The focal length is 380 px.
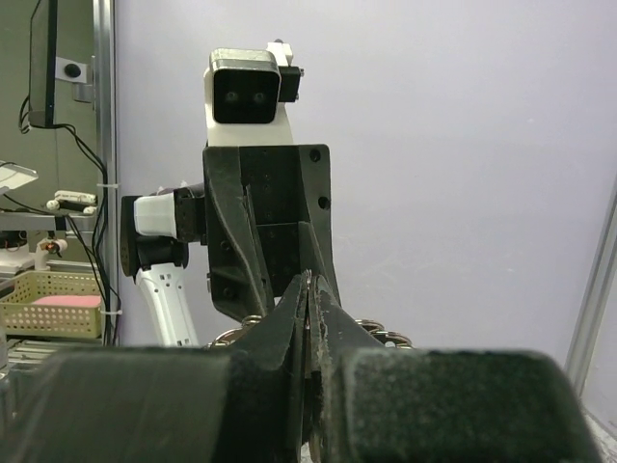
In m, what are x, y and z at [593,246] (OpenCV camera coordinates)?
(0.593, 0.022, 0.786)

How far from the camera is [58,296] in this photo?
96.6 cm

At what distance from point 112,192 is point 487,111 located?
0.738m

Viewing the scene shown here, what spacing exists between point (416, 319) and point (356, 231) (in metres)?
0.238

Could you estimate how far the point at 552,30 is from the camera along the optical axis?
691 millimetres

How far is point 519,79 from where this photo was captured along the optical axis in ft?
2.325

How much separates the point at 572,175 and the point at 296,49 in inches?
23.53

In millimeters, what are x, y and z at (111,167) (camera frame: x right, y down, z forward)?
(-381, -130, 712)

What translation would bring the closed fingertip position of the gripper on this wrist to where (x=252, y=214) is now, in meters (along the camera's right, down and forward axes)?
(-0.034, -0.031, 0.073)

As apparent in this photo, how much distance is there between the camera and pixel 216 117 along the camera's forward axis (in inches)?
9.56

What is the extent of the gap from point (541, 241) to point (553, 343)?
0.798 ft

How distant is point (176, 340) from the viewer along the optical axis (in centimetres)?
50.7

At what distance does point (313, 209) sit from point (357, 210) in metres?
0.537

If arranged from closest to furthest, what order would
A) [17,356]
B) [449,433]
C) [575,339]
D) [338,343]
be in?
[449,433] < [338,343] < [17,356] < [575,339]

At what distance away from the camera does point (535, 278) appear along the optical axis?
2.624 feet

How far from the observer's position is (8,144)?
214.4cm

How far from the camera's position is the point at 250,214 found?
0.724ft

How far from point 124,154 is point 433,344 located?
0.751 meters

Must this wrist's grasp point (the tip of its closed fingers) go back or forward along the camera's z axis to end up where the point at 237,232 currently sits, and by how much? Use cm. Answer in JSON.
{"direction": "forward", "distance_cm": 6.2}

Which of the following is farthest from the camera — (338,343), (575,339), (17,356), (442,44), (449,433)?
(575,339)

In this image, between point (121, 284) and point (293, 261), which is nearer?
point (293, 261)

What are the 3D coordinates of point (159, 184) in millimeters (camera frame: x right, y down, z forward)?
(-299, -100, 739)

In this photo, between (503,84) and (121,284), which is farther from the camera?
(121,284)

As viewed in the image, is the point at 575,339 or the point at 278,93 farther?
the point at 575,339

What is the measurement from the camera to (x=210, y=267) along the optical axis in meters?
0.236

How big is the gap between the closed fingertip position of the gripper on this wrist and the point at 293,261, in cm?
10.6

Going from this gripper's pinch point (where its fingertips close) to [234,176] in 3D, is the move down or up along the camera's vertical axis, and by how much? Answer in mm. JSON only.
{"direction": "up", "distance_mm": 54}
